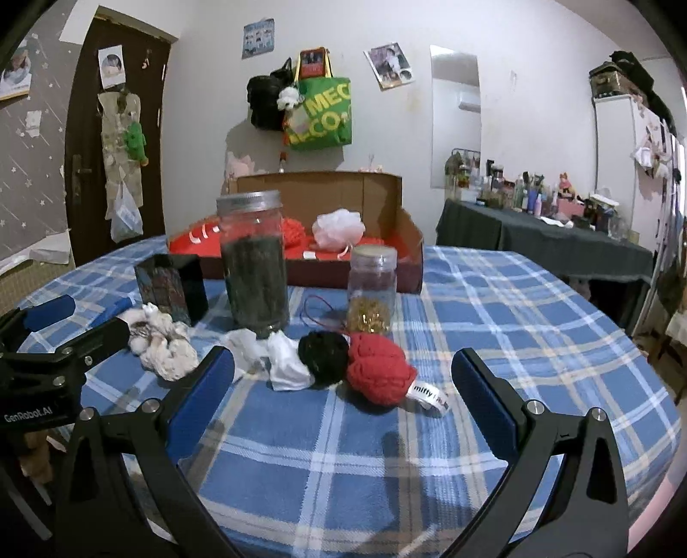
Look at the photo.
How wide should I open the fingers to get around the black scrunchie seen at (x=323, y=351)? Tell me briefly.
Best guess: 34 millimetres.
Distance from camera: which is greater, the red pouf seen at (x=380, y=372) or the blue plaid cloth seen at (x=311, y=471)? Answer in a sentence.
The red pouf is more distant.
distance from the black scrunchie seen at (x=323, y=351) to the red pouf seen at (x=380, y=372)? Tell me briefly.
roughly 44 millimetres
